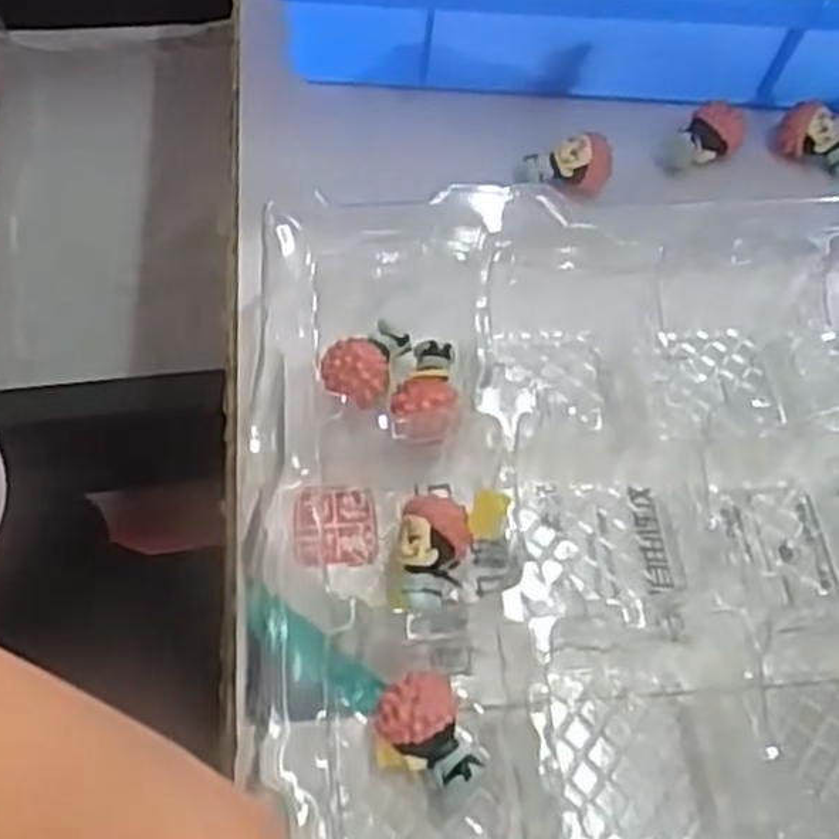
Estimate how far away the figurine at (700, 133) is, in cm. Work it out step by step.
Edges: (730, 104), (678, 172)
True size: about 3.0 cm
Size in pixels = sqrt((730 - 678)^2 + (172 - 104)^2) = 86 px
Focal length: about 970 px
Distance = focal length * true size / size in pixels = 970 * 3.0 / 86 = 33.8 cm
